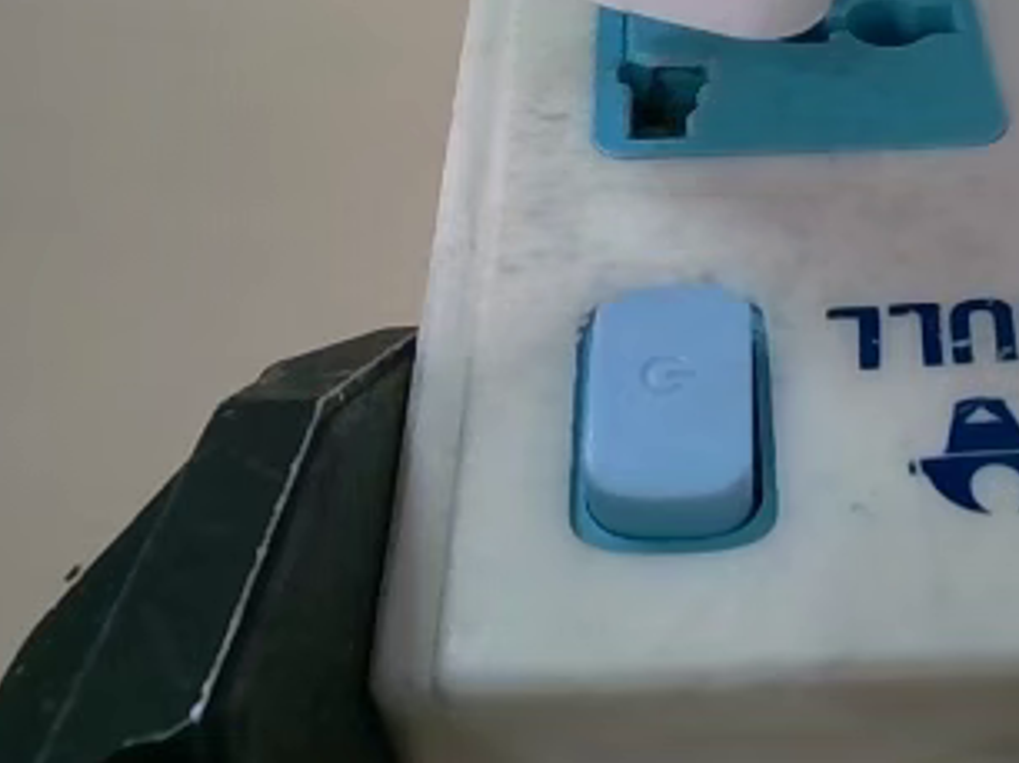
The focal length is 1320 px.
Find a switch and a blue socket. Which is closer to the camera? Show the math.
Switch: at (667, 421), depth ≈ 8.0 cm
Blue socket: at (804, 64), depth ≈ 10.5 cm
Compare the depths: 8.0 < 10.5
Answer: switch
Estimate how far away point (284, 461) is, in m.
0.072
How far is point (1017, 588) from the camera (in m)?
0.075
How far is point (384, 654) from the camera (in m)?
0.075
